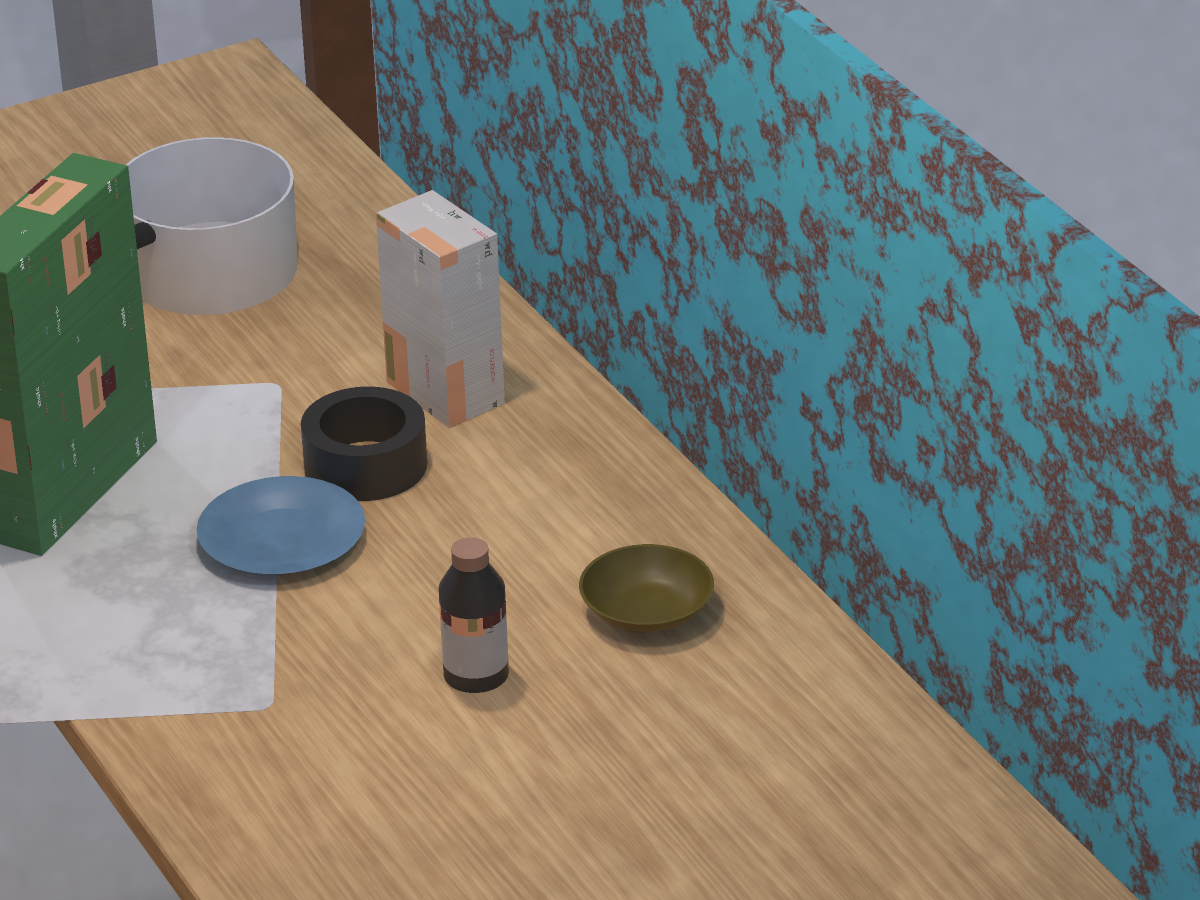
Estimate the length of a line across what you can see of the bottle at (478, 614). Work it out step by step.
Real size: about 5.3 cm
Edge pixels: (440, 616), (505, 613)
Apparent size = sqrt((505 - 440)^2 + (616 - 613)^2) = 65 px
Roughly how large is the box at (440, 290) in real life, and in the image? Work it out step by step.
Real size: about 21.2 cm
Edge pixels: (434, 191), (449, 427)
Apparent size = sqrt((449 - 434)^2 + (427 - 191)^2) = 236 px
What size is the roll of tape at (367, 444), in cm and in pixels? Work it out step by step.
Real size: about 10.7 cm
Edge pixels: (302, 444), (425, 444)
Apparent size = 425 - 302 = 123 px
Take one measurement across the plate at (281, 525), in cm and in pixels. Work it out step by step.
Real size: about 14.4 cm
Edge pixels: (197, 525), (364, 525)
Apparent size = 364 - 197 = 167 px
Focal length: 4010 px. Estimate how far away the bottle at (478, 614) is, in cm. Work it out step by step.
Depth = focal length * real size / apparent size = 4010 * 5.3 / 65 = 327.0 cm
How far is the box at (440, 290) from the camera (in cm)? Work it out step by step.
Depth = focal length * real size / apparent size = 4010 * 21.2 / 236 = 360.2 cm
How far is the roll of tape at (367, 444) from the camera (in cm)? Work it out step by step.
Depth = focal length * real size / apparent size = 4010 * 10.7 / 123 = 348.8 cm
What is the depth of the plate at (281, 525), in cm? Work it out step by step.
Depth = focal length * real size / apparent size = 4010 * 14.4 / 167 = 345.8 cm
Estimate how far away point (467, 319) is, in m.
3.551
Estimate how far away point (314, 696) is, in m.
3.282
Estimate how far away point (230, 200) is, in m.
3.880
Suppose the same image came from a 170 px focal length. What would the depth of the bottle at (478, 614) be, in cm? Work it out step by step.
Depth = focal length * real size / apparent size = 170 * 5.3 / 65 = 13.9 cm
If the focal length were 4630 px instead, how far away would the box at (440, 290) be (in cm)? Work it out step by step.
Depth = focal length * real size / apparent size = 4630 * 21.2 / 236 = 415.9 cm
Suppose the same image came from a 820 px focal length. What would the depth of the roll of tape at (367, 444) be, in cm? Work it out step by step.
Depth = focal length * real size / apparent size = 820 * 10.7 / 123 = 71.3 cm
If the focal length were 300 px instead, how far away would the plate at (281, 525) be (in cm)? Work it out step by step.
Depth = focal length * real size / apparent size = 300 * 14.4 / 167 = 25.9 cm
